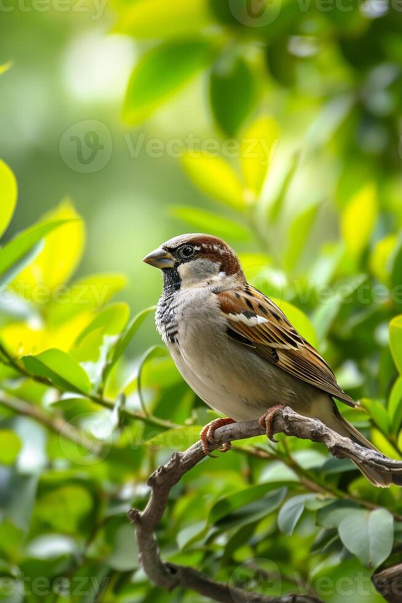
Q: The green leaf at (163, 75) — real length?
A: about 5.3 centimeters
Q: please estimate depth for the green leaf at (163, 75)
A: about 51.5 centimeters
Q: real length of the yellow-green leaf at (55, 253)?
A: about 4.6 centimeters
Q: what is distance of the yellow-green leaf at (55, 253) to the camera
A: about 49.5 centimeters
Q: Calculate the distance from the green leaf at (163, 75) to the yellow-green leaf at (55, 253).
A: about 10.4 centimeters
